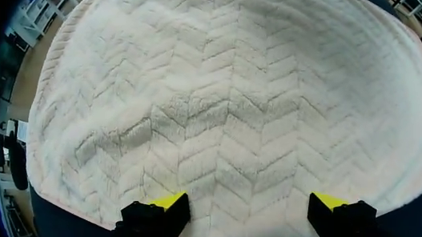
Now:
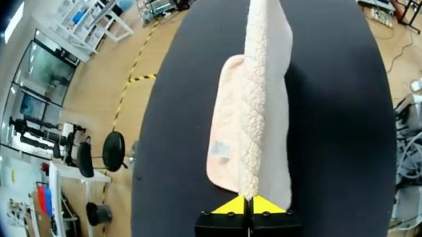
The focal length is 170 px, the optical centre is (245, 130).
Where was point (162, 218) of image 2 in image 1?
out of view
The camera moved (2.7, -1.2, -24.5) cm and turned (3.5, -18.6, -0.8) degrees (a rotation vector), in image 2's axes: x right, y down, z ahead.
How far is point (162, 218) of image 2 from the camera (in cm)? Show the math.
In image 1: out of view, so can't triangulate
Depth by eye ≈ 33.7 cm
